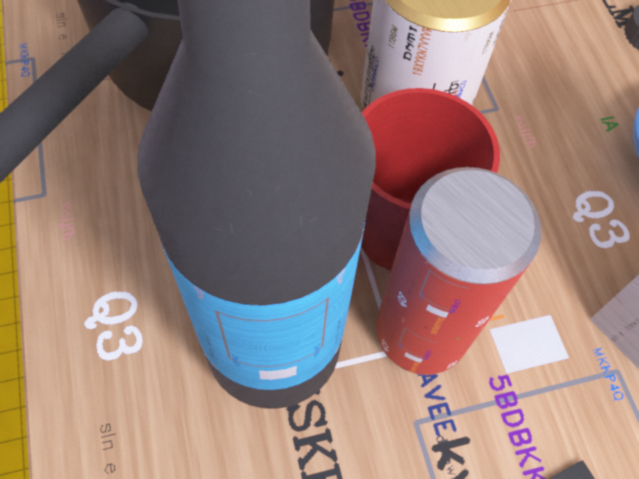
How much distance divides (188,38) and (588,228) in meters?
0.33

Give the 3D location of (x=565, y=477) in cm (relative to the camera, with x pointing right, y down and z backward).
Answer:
(12.6, 12.2, -35.0)

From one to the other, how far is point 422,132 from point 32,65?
0.911ft

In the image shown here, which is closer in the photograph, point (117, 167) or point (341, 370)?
point (341, 370)

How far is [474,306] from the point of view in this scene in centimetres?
28.2

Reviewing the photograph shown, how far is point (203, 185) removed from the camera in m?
0.19

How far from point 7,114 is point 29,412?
15.7 centimetres

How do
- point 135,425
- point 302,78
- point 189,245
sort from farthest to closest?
1. point 135,425
2. point 189,245
3. point 302,78

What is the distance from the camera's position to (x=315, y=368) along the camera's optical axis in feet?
1.06

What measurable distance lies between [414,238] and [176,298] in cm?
17.6

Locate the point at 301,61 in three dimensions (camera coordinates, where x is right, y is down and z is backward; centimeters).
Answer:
(-0.4, -4.4, -16.8)

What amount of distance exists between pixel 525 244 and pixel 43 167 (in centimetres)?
30.8

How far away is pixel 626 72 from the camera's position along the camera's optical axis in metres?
0.48

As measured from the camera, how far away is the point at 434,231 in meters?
0.27

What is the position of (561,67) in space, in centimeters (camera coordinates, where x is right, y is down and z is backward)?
(17.1, -12.2, -48.3)

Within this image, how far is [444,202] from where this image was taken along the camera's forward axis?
0.894ft

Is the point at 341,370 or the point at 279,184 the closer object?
the point at 279,184

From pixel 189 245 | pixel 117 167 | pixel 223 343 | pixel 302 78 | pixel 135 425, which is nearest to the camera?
pixel 302 78

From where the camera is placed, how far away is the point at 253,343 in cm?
26.9

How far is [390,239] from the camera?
36.2cm

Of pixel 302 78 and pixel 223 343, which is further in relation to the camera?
pixel 223 343

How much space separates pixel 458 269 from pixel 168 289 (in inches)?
7.71

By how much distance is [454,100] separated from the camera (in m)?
0.35
